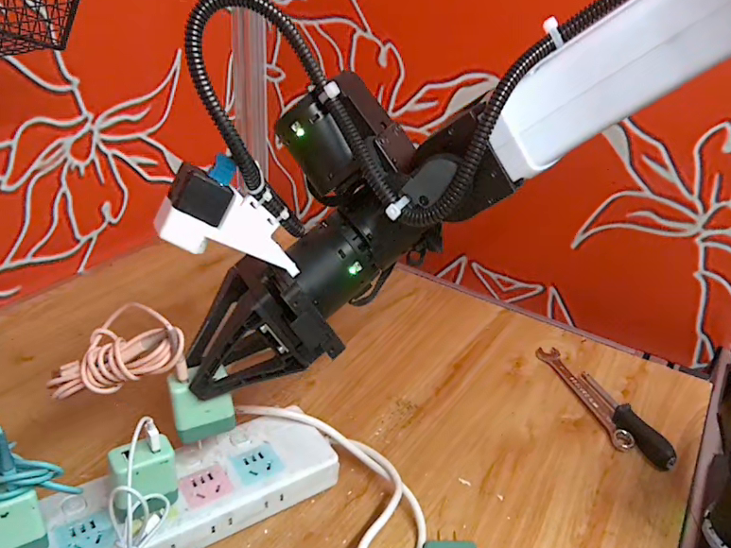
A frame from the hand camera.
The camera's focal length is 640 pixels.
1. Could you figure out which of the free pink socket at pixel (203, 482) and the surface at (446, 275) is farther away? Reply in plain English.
Between the surface at (446, 275) and the free pink socket at pixel (203, 482), the one that lies farther from the camera is the surface at (446, 275).
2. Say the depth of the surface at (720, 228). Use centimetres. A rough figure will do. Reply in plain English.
The surface at (720, 228) lies at roughly 71 centimetres from the camera.
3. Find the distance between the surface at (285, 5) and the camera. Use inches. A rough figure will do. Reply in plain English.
The distance between the lens and the surface at (285, 5) is 37 inches.
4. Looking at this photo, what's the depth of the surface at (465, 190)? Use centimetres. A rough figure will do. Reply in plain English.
From where the picture was taken, the surface at (465, 190) is about 42 centimetres away.
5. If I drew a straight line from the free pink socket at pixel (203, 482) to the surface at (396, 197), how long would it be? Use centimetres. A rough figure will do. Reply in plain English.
The Euclidean distance from the free pink socket at pixel (203, 482) to the surface at (396, 197) measures 25 centimetres.
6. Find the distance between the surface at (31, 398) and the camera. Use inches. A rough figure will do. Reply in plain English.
The distance between the lens and the surface at (31, 398) is 24 inches.
